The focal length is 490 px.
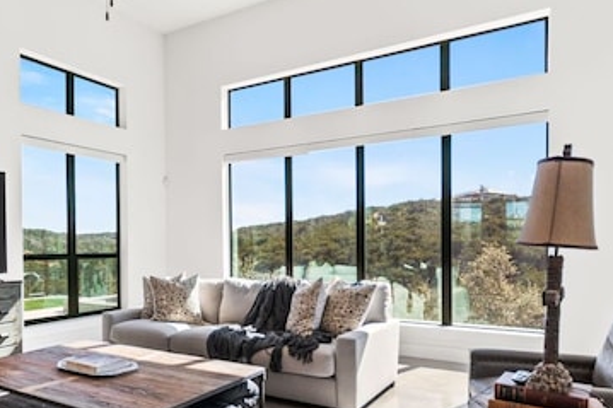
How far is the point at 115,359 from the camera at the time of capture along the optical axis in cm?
283

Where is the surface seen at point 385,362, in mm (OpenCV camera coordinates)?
(581, 1227, 3733)

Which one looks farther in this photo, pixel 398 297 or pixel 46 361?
pixel 398 297

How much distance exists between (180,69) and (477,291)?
14.9ft

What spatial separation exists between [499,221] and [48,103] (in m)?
4.77

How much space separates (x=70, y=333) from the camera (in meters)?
5.02

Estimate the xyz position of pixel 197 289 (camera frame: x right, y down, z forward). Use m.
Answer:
(-1.10, 0.86, 4.68)

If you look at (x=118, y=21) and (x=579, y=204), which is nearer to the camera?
(x=579, y=204)

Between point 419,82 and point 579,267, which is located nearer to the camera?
point 579,267

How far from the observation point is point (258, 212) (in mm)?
6041

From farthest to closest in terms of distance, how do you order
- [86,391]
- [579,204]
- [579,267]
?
[579,267]
[86,391]
[579,204]

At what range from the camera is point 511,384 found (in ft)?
6.19

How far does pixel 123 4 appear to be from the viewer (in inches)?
225

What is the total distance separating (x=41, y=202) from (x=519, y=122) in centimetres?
479

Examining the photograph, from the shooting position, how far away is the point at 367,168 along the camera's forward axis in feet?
17.8

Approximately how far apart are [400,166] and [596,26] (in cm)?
191

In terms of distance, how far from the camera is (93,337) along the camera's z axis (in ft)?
17.5

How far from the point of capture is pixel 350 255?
18.0ft

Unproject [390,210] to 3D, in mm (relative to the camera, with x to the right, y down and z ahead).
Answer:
(845, 94, 5308)

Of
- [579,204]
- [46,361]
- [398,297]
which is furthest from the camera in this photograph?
[398,297]

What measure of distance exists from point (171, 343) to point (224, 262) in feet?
7.17

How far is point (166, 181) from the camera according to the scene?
6451mm

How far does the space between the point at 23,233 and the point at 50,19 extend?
2286mm
